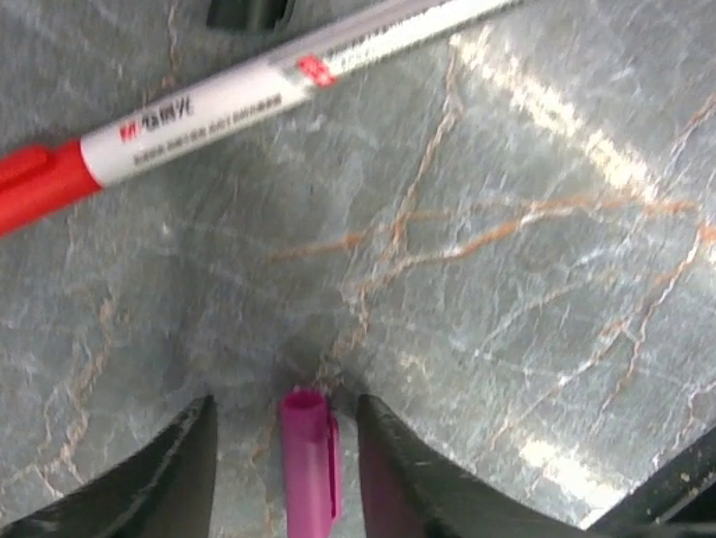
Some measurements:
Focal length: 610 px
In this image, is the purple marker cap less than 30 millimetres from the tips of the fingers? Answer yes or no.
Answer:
Yes
